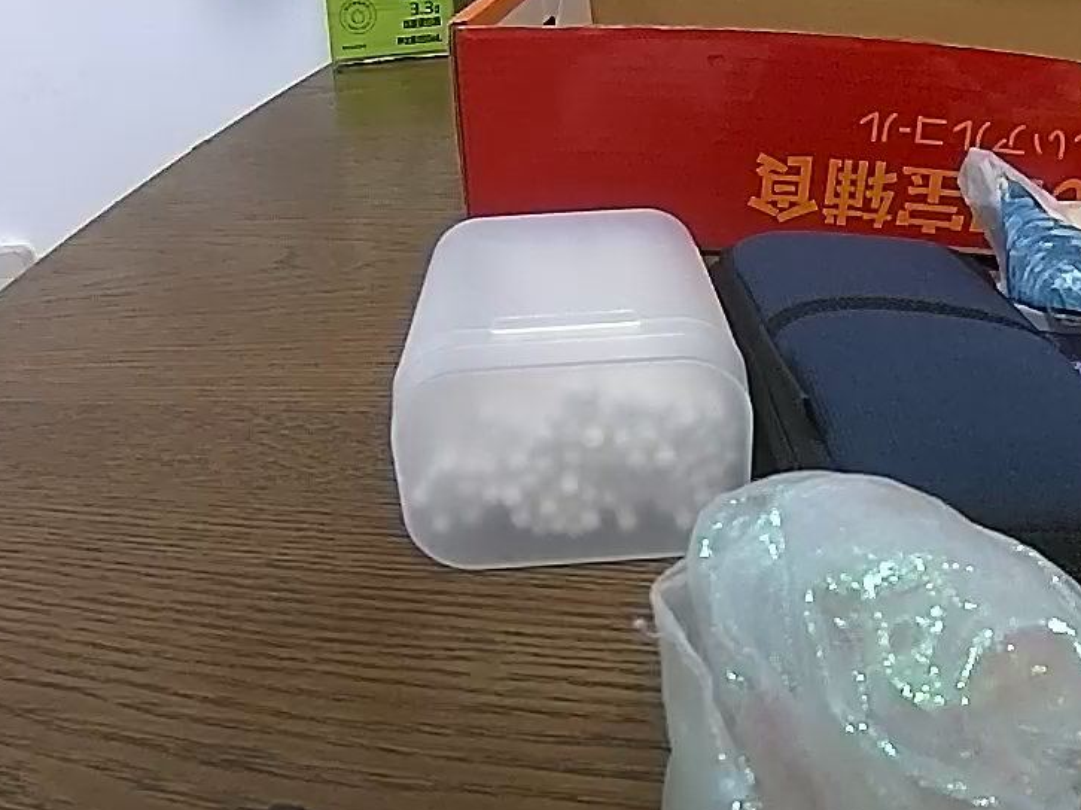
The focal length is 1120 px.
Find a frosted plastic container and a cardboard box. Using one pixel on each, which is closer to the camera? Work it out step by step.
Frosted plastic container: at (568, 392), depth ≈ 18.8 cm
Cardboard box: at (742, 90), depth ≈ 26.9 cm
Compare the depths: 18.8 < 26.9
Answer: frosted plastic container
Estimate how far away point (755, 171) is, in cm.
28.5
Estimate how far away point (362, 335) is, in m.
0.285
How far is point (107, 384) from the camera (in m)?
0.268
